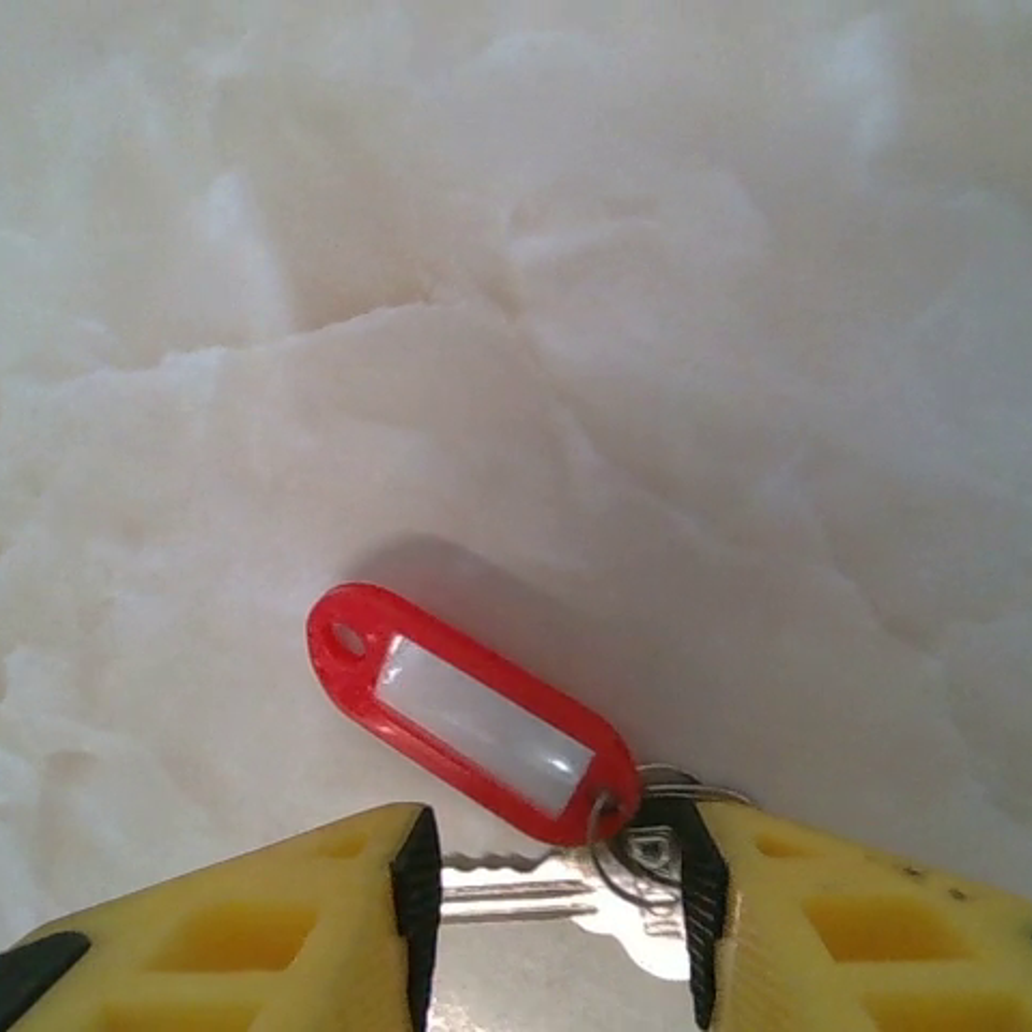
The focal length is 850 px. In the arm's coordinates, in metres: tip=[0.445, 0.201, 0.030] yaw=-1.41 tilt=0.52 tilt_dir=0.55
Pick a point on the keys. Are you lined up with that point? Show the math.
Keys: at (605, 897)
Spot straight below the gripper: (586, 805)
Offset right in the picture: about 0.001 m
Offset up in the picture: about -0.013 m
Picture right, in the arm's axes = (cos(yaw), sin(yaw)) = (cos(-1.41), sin(-1.41)) = (0.160, -0.987)
Picture up, in the arm's axes = (-sin(yaw), cos(yaw)) = (0.987, 0.160)
Move = offset right * picture right + offset up * picture up = 0.001 * (0.160, -0.987) + (-0.013) * (0.987, 0.160) = (-0.013, -0.003) m
Target = tip + move = (0.445, 0.201) + (-0.013, -0.003) = (0.432, 0.198) m
Distance to move = sqrt((-0.013)^2 + (-0.003)^2) = 0.013 m
Lined up (within 0.02 m)? 0.013 < 0.02, so yes
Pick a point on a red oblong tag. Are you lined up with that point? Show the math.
Red oblong tag: at (474, 717)
Spot straight below the gripper: (586, 805)
Offset right in the picture: about -0.015 m
Offset up in the picture: about 0.011 m
Picture right, in the arm's axes = (cos(yaw), sin(yaw)) = (cos(-1.41), sin(-1.41)) = (0.160, -0.987)
Picture up, in the arm's axes = (-sin(yaw), cos(yaw)) = (0.987, 0.160)
Move = offset right * picture right + offset up * picture up = -0.015 * (0.160, -0.987) + 0.011 * (0.987, 0.160) = (0.008, 0.017) m
Target = tip + move = (0.445, 0.201) + (0.008, 0.017) = (0.453, 0.218) m
Distance to move = sqrt(0.008^2 + 0.017^2) = 0.019 m
Lined up (within 0.02 m)? 0.019 < 0.02, so yes
